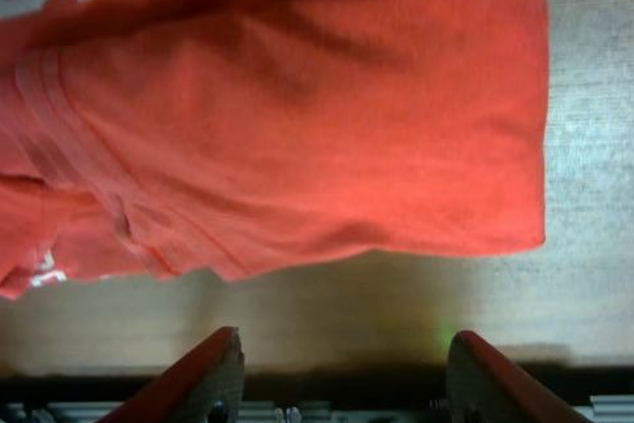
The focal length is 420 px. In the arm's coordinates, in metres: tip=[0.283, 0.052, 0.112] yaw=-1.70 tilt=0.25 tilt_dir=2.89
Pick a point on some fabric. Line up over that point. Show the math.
Fabric: at (283, 112)
Going straight down, the gripper lands at: (352, 154)
Offset right in the picture ≈ -0.024 m
Offset up in the picture ≈ 0.016 m
Picture right, in the arm's axes = (cos(yaw), sin(yaw)) = (cos(-1.70), sin(-1.70)) = (-0.129, -0.992)
Picture up, in the arm's axes = (-sin(yaw), cos(yaw)) = (0.992, -0.129)
Move = offset right × picture right + offset up × picture up = -0.024 × (-0.129, -0.992) + 0.016 × (0.992, -0.129) = (0.019, 0.022) m
Target = tip + move = (0.283, 0.052) + (0.019, 0.022) = (0.302, 0.074) m
Distance to move = √(0.019² + 0.022²) = 0.029 m
Lined up before the move (within 0.02 m)? 0.029 ≥ 0.02, so no
